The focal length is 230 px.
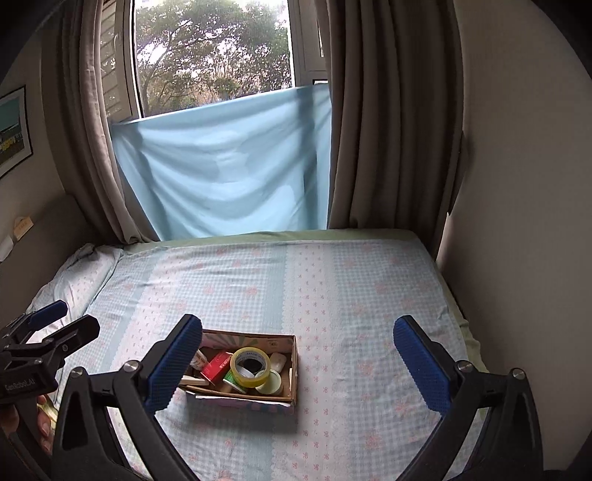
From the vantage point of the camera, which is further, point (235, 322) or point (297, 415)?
point (235, 322)

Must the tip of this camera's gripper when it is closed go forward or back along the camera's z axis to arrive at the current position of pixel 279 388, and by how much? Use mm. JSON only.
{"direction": "forward", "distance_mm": 358}

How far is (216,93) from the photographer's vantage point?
0.88 meters

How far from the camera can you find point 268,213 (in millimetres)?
1246

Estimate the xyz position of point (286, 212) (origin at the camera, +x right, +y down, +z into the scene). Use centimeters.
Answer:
(-5.2, -20.5, 124.3)

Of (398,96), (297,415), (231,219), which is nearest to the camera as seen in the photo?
(297,415)

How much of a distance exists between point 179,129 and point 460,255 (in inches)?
58.69

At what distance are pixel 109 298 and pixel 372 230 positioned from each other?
4.165ft

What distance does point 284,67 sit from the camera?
82.1cm

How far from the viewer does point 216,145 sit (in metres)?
1.03

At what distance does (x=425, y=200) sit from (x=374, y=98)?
0.50 m

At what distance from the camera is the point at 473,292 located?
72.8 centimetres

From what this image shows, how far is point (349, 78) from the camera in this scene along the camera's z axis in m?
0.64

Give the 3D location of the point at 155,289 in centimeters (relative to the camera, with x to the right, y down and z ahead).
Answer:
(-59.0, 16.3, 81.7)

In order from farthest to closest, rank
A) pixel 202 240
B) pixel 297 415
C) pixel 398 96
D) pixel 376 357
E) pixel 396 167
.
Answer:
pixel 202 240 > pixel 396 167 > pixel 398 96 > pixel 376 357 > pixel 297 415

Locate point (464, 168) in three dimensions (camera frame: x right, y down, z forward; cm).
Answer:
(69.0, -33.3, 70.6)

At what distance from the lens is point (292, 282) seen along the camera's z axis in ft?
2.63

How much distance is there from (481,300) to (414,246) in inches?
14.91

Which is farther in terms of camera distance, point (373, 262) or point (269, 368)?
point (373, 262)

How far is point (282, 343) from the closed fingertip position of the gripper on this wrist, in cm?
48.3

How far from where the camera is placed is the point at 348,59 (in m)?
0.59

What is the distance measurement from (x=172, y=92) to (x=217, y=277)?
0.98m

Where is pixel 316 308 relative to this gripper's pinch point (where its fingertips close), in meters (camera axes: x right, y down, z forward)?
(0.061, 0.148, 0.579)

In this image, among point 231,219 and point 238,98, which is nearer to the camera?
point 238,98

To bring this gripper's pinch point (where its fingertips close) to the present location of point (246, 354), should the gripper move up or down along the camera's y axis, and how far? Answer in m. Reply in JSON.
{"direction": "down", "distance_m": 0.231}

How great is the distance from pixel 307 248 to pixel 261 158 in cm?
52.0

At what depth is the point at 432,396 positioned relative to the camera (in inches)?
2.57
